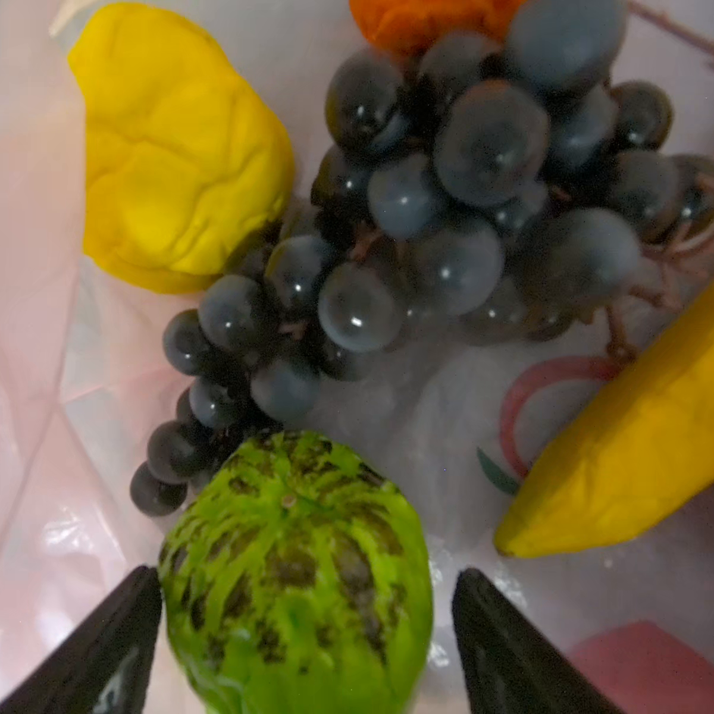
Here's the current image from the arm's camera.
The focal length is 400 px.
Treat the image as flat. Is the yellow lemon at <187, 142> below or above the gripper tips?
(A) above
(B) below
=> A
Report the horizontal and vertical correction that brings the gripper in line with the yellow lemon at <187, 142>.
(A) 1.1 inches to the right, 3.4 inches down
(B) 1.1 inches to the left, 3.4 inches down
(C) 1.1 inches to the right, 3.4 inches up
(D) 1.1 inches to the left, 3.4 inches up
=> D
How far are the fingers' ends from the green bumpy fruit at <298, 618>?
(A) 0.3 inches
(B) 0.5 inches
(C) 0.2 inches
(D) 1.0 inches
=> D
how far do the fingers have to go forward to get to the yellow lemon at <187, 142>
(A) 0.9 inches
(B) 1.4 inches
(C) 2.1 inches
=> C
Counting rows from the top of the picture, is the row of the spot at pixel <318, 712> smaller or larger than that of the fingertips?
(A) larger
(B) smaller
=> A
